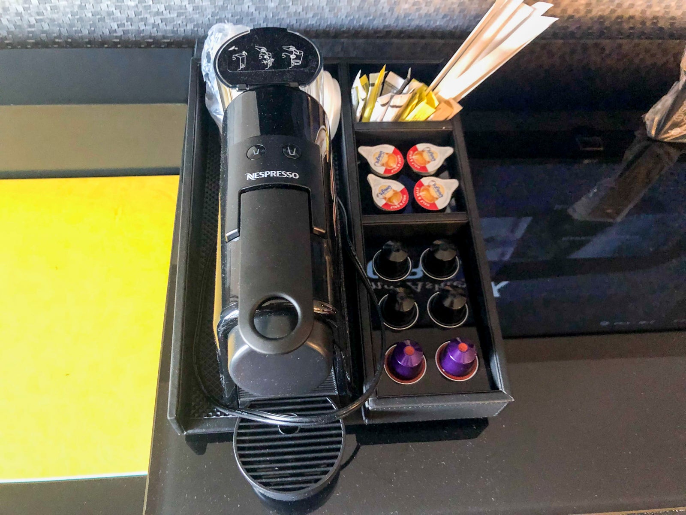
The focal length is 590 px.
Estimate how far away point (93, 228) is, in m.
0.653
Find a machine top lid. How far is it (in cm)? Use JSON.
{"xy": [267, 60], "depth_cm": 48.0}
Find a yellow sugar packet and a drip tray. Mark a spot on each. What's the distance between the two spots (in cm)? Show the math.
Yellow sugar packet: at (372, 97), depth ≈ 59.0 cm
Drip tray: at (290, 450), depth ≈ 48.5 cm
Gap across the image ≈ 32.5 cm
Depth gap = 59.0 - 48.5 = 10.5 cm
Straight-line distance = sqrt(gap across the image^2 + depth gap^2) = sqrt(32.5^2 + 10.5^2) = 34.2 cm
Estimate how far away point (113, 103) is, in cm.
68.8
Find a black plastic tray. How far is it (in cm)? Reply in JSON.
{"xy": [365, 226], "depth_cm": 56.4}
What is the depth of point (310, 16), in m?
0.651
